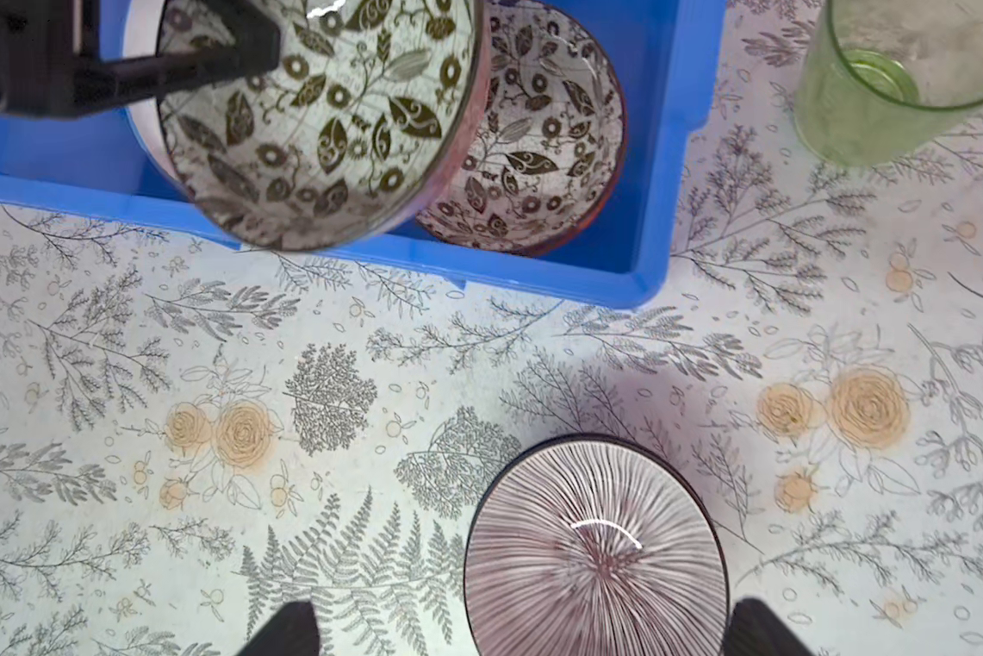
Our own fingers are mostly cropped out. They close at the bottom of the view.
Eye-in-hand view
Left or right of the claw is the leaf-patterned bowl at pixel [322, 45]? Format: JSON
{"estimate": "left"}
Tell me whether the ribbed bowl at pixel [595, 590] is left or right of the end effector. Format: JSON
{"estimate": "right"}
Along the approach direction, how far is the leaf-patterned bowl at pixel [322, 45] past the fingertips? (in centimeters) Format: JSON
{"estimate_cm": 18.0}
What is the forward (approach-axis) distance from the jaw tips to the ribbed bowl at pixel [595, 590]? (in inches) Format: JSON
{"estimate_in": 5.4}
